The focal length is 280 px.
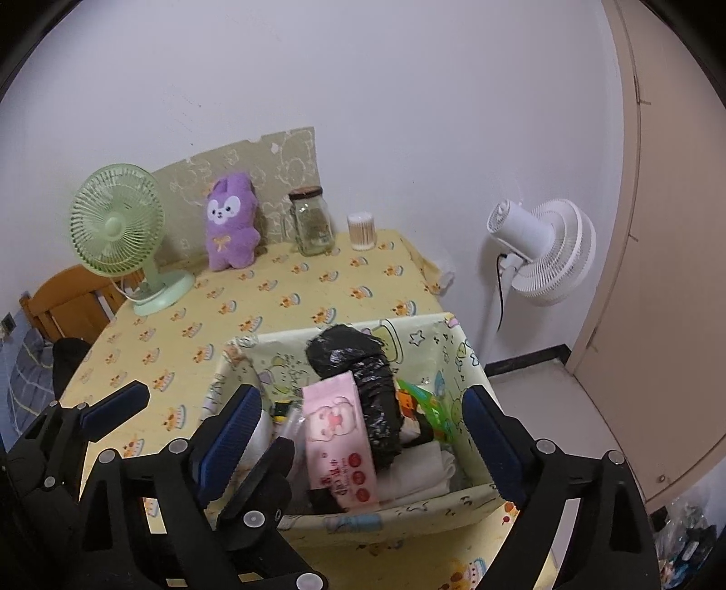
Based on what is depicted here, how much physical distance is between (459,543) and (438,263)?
71.0cm

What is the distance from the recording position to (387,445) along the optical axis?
15.7 centimetres

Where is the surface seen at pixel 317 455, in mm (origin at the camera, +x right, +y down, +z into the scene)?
(-26, 86, 153)

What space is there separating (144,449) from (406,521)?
0.309 metres

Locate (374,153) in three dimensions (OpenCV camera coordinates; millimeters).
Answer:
(31, -372, 578)

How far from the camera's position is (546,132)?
21.26 inches

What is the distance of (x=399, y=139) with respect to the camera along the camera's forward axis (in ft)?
1.845

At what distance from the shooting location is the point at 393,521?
104 mm

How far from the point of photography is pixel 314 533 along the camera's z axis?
10.2 centimetres

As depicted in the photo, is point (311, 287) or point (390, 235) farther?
point (390, 235)

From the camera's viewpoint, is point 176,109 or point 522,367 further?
point 522,367

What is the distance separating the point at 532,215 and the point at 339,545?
691 millimetres

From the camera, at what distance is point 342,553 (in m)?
0.154

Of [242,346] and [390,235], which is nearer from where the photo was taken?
[242,346]

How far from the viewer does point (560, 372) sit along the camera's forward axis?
3.568ft

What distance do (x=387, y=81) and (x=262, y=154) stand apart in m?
0.337

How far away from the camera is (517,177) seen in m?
0.627

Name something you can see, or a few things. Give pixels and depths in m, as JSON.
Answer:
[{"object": "pink tissue pack", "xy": [338, 435], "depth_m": 0.156}, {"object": "yellow cartoon-print fabric basket", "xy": [453, 331], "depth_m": 0.211}, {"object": "purple plush rabbit", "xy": [229, 229], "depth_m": 0.537}]
